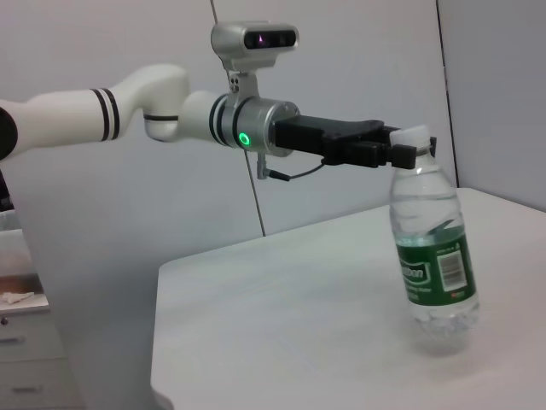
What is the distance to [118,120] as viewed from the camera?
549 mm

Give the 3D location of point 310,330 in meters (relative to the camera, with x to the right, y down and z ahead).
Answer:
(0.037, 0.142, 0.588)

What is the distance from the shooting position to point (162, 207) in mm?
901

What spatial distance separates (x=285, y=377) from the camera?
0.509 metres

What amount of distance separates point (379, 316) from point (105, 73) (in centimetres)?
56.8

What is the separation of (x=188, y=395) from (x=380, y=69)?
668 mm

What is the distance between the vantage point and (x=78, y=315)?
0.925 meters

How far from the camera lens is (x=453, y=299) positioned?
440 millimetres

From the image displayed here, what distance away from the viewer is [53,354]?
4.992 ft

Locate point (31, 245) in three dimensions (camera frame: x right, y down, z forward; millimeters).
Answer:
(-417, 66, 879)

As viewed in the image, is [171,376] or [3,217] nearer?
[171,376]

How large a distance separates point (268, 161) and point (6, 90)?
1.412ft

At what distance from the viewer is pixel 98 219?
0.883 metres

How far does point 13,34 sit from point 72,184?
24.3 cm

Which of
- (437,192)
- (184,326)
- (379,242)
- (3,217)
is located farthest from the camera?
(3,217)

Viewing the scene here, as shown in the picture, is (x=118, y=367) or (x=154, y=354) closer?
(x=154, y=354)

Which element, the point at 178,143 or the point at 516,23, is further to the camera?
the point at 178,143

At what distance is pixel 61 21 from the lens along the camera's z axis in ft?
2.620

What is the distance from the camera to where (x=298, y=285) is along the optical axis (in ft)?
2.343

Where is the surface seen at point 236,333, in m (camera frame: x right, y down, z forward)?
(-0.050, 0.151, 0.614)

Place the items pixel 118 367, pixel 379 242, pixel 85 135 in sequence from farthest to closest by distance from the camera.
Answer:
1. pixel 118 367
2. pixel 379 242
3. pixel 85 135

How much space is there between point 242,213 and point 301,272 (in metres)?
0.221

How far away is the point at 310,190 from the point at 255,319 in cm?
37.3
